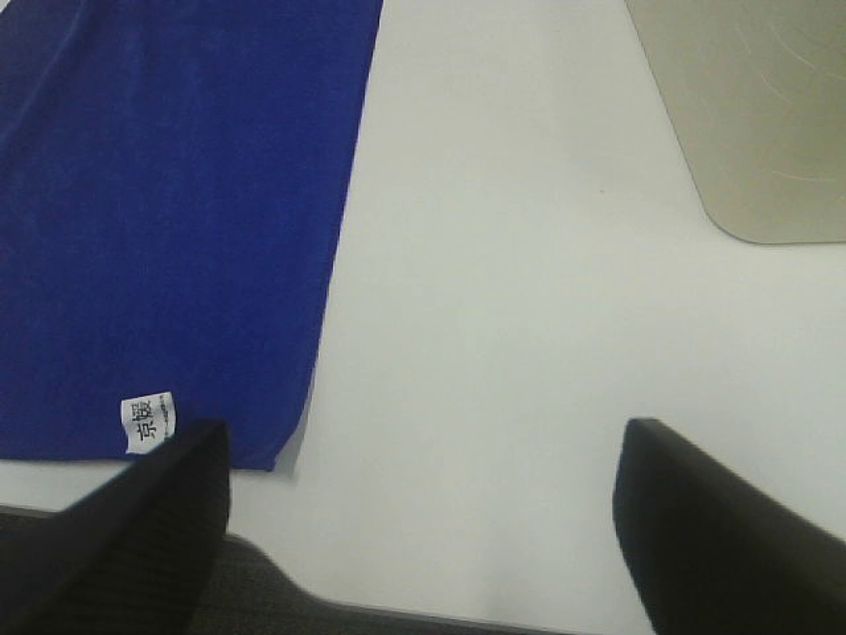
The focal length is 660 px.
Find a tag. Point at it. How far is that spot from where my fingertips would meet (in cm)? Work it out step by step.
Where the fingertips would meet: at (424, 466), depth ≈ 12.0 cm
Tag: at (147, 423), depth ≈ 34.3 cm
Ahead = object depth − fingertip depth = 34.3 − 12.0 = 22.3 cm
Right of the fingertips ≈ -14.2 cm
Down from the fingertips ≈ 3.5 cm
Total distance = √(ahead² + right² + down²) = √(22.3² + (-14.2)² + 3.5²) = 26.7 cm
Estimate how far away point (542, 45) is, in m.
0.534
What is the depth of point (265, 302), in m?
0.393
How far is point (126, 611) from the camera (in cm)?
8.2
